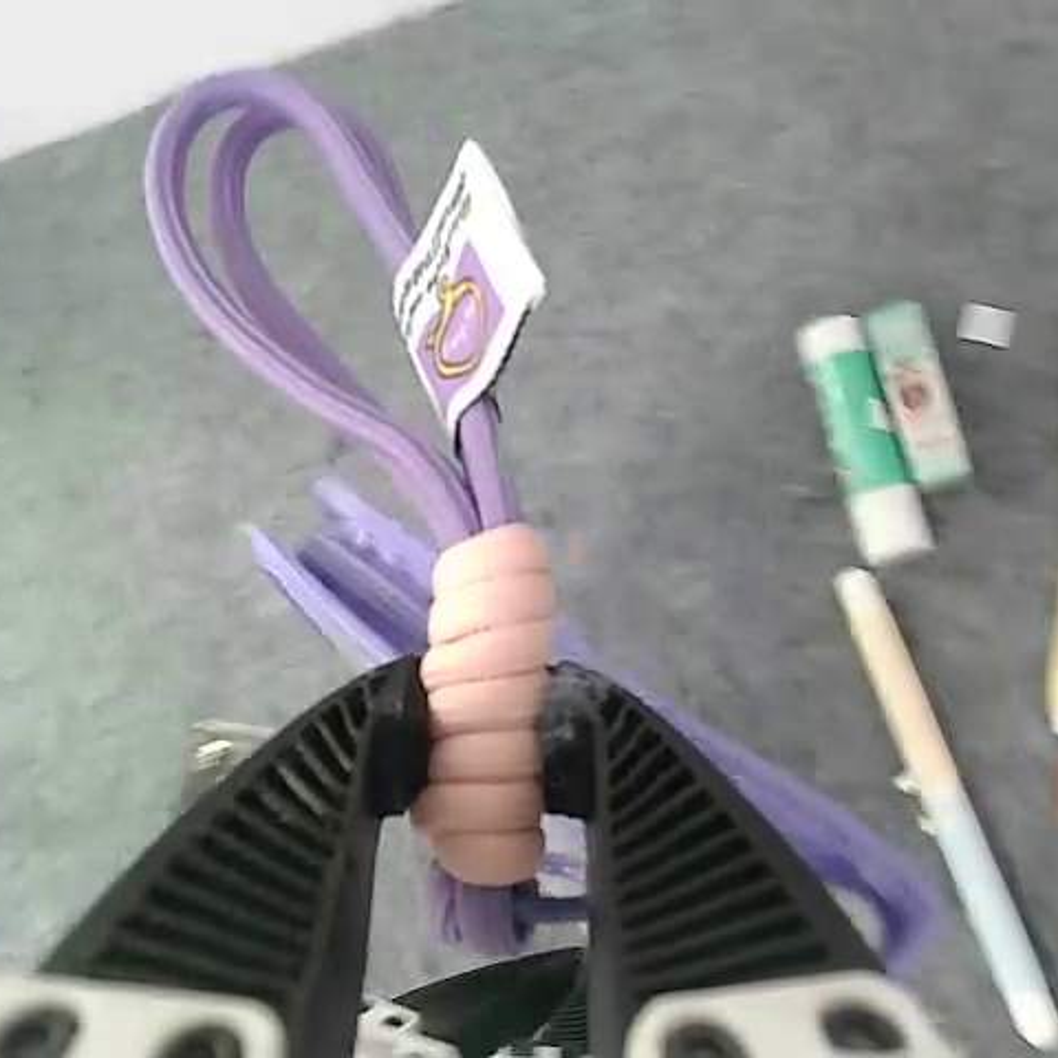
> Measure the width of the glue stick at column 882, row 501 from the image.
19 millimeters
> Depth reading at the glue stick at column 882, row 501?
300 millimeters
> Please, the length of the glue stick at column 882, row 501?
77 millimeters
